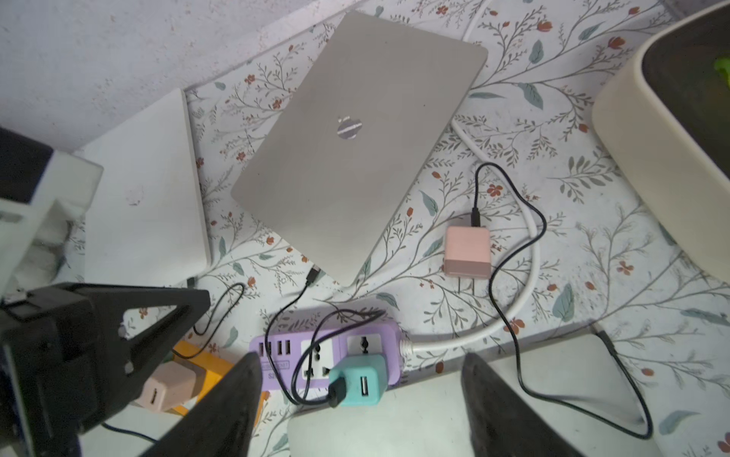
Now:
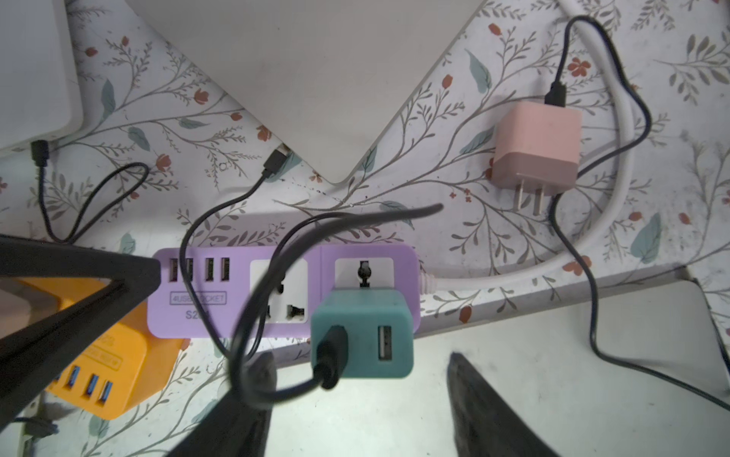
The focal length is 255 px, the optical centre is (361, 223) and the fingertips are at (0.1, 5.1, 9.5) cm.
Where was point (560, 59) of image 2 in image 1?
[475, 193]
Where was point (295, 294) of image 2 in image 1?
[326, 360]
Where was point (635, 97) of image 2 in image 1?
[532, 207]
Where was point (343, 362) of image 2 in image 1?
[341, 395]
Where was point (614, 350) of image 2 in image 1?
[541, 389]
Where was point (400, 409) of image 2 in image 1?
[399, 437]
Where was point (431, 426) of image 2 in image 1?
[418, 448]
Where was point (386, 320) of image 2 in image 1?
[365, 373]
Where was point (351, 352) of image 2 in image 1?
[347, 391]
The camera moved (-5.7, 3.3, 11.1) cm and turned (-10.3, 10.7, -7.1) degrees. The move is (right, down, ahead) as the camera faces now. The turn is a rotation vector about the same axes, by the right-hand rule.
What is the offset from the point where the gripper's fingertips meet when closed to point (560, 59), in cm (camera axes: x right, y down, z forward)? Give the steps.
Same point in image 1: (475, 193)
Lens distortion: small
Corrected for the turn = (475, 193) rotated by (10.3, -10.7, 7.1) degrees = (430, 160)
Parallax in x = 430 - 560 = -130 px
Pixels from centre = 430 - 361 = 69 px
Depth = (focal length * move right - pixels from centre * move ahead) / parallax = (255 * (-5.7) - 69 * 11.1) / (-130) = (-1453.5 - 765.9) / (-130) = -2219.4 / (-130) = 17.1 cm
Right of the camera ~ 13.4 cm
Down from the camera ~ -10.3 cm
From the fingertips = (right, down, depth) - fingertips = (13.4, -10.3, 17.1) - (0.1, 5.1, 9.5) = (13.3, -15.4, 7.6) cm
If I closed now, would that point be between the fingertips? no
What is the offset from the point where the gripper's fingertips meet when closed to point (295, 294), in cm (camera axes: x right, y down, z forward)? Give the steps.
Same point in image 1: (326, 360)
Lens distortion: small
Corrected for the turn = (326, 360) rotated by (10.3, -10.7, 7.1) degrees = (266, 303)
Parallax in x = 266 - 295 = -29 px
Pixels from centre = 266 - 361 = -95 px
Depth = (focal length * move right - pixels from centre * move ahead) / parallax = (255 * (-5.7) - (-95) * 11.1) / (-29) = (-1453.5 - (-1054.5)) / (-29) = -399 / (-29) = 13.8 cm
Right of the camera ~ -3.6 cm
Down from the camera ~ 3.5 cm
From the fingertips = (right, down, depth) - fingertips = (-3.6, 3.5, 13.8) - (0.1, 5.1, 9.5) = (-3.7, -1.6, 4.3) cm
If I closed now, would that point be between the fingertips? no
